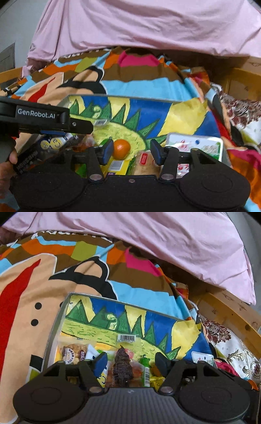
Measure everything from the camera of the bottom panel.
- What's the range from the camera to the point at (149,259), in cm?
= 42.1
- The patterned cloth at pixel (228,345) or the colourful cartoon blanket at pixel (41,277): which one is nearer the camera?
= colourful cartoon blanket
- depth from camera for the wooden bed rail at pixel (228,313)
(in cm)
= 42.3
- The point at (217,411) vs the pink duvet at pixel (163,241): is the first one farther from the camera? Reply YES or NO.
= NO
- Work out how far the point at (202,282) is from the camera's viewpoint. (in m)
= 0.552
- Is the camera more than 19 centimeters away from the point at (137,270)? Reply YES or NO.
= YES
